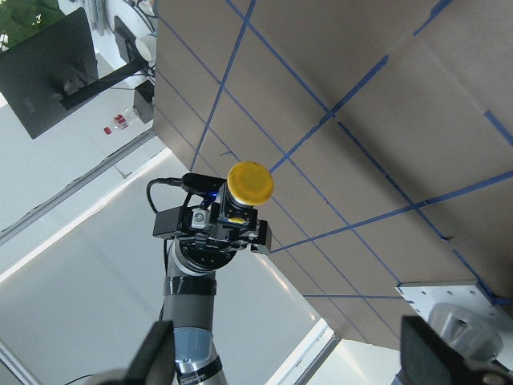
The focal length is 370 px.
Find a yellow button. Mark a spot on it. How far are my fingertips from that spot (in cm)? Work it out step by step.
Where the fingertips would meet: pixel (286, 329), depth ≈ 16.0 cm
Yellow button: pixel (250, 180), depth ≈ 31.7 cm
Forward = object depth - fingertip depth = 31.7 - 16.0 = 15.7 cm
Right of the fingertips ≈ -2.0 cm
Down from the fingertips ≈ -6.8 cm
Straight-line distance = √(forward² + right² + down²) = √(15.7² + (-2.0)² + (-6.8)²) = 17.2 cm
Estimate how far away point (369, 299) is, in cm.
112.7
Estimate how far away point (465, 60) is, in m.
0.46
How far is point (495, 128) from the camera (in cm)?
49.1
